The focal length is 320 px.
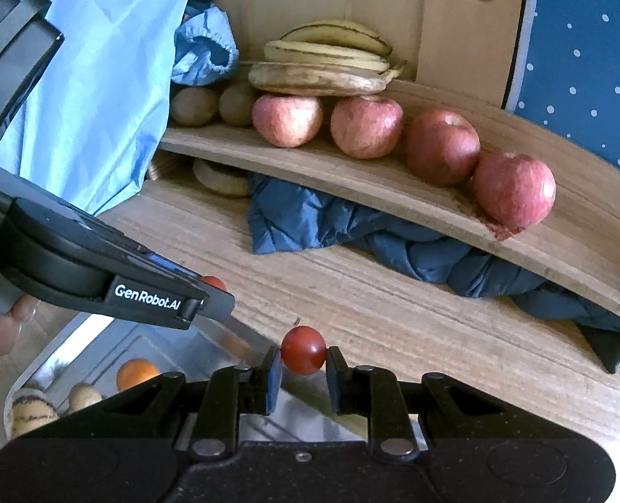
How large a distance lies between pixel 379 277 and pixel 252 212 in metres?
0.14

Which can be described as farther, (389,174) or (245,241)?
(245,241)

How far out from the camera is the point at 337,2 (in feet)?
0.86

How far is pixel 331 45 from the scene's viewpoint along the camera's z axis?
10.64 inches

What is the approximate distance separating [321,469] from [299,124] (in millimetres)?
275

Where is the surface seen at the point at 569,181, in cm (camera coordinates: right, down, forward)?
(25.5, -7.6, 23.3)

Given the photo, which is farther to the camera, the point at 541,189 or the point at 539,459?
the point at 541,189

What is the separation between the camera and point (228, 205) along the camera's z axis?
0.35 metres

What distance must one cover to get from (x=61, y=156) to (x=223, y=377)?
355 mm

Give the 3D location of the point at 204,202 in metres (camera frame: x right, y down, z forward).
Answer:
(-0.121, -0.059, 0.356)

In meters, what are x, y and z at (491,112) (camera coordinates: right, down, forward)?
(0.171, -0.135, 0.248)

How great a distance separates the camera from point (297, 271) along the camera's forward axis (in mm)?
281

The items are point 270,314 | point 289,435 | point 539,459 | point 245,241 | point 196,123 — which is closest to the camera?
point 539,459

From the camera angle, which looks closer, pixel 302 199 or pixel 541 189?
pixel 541 189

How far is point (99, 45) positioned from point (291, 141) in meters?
0.26

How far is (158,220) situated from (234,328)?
186mm

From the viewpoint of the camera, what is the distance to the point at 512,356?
0.710ft

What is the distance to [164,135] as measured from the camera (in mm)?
346

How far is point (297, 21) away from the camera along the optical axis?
0.971 ft

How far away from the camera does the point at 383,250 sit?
280 mm

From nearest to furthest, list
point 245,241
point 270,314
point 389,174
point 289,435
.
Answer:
point 289,435, point 270,314, point 389,174, point 245,241

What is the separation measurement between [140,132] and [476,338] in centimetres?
39.9

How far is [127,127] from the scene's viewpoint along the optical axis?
0.29m
